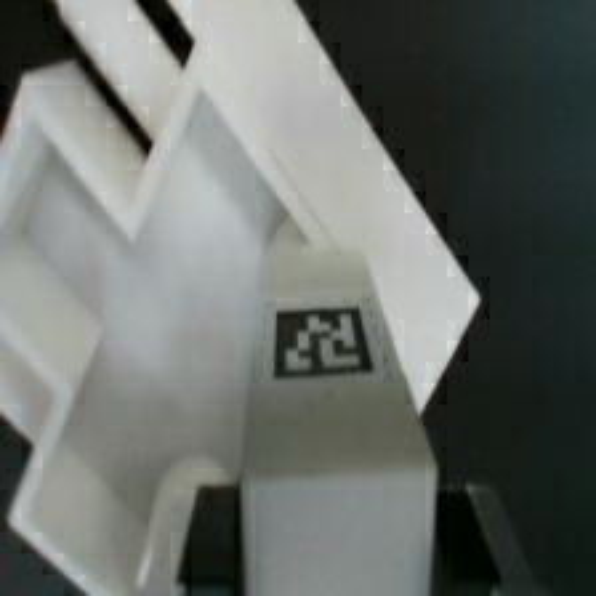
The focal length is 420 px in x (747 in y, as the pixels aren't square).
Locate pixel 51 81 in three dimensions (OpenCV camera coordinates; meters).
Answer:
(-0.069, -0.033, 0.116)

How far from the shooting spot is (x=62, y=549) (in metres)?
0.14

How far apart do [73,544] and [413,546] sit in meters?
0.12

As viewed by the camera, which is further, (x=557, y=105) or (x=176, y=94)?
(x=557, y=105)

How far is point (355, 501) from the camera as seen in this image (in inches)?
2.55

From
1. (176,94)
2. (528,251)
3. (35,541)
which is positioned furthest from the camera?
(528,251)

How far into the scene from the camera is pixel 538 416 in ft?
0.56

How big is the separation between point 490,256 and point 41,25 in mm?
158

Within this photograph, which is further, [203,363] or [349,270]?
[203,363]

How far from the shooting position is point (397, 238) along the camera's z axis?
12.1cm

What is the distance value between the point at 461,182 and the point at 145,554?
0.13 m

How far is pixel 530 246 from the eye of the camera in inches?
6.19

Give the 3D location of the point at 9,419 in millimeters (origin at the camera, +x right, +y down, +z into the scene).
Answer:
(-101, 24, 145)

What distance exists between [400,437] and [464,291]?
0.223ft

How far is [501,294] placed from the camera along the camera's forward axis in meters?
0.16

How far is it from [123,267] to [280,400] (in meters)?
0.09

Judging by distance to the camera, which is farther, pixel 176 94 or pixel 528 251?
pixel 528 251

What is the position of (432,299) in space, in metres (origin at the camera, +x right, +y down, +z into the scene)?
(0.039, 0.001, 0.126)

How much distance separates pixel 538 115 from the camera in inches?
5.82

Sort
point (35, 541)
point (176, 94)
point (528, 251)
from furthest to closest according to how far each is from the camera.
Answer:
point (528, 251) > point (35, 541) > point (176, 94)

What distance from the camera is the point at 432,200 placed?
15.1 centimetres

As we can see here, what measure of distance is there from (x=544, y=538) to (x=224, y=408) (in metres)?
0.14

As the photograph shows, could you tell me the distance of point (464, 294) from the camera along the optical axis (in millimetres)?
126
